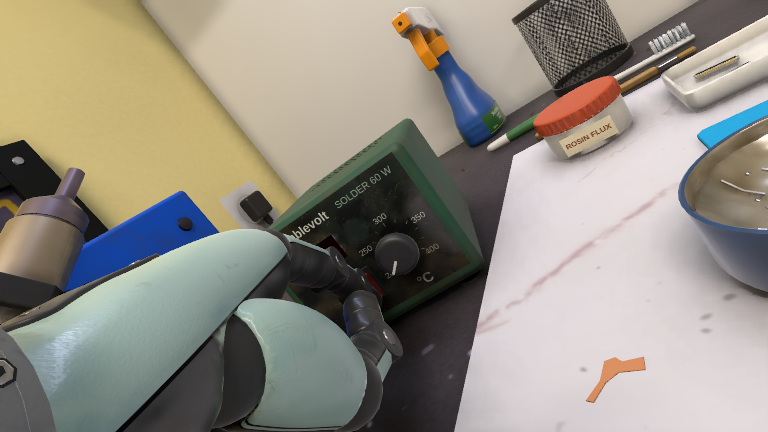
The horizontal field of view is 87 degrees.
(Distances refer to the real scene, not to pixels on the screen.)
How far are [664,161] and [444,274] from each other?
0.12 m

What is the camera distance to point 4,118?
43.9 cm

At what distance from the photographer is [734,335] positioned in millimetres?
102

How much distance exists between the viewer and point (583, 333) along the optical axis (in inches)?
5.24

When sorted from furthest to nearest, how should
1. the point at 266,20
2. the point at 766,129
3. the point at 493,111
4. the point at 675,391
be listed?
the point at 266,20 > the point at 493,111 > the point at 766,129 > the point at 675,391

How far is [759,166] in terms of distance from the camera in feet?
0.41

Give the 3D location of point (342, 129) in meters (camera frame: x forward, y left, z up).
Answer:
(0.636, 0.065, 0.135)

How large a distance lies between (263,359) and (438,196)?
5.53 inches

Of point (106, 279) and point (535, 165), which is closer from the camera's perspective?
point (106, 279)

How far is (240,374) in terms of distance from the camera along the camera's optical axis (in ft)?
0.26

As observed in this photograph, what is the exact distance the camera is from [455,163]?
1.617ft

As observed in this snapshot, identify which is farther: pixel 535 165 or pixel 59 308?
pixel 535 165

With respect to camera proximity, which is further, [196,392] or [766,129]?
[766,129]

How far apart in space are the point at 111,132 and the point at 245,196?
194 mm

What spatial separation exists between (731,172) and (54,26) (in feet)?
2.31

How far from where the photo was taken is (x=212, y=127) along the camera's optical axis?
65.3cm

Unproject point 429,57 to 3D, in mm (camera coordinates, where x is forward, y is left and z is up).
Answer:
(452, -51, 176)

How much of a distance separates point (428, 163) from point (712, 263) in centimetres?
15.0

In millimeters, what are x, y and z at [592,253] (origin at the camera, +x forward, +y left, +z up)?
(165, -85, -15)

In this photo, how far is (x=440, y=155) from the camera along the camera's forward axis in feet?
1.97

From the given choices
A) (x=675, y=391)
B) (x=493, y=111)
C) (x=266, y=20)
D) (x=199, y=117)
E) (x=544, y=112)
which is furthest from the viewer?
(x=199, y=117)

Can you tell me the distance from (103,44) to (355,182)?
0.57 metres

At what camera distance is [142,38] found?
2.041ft
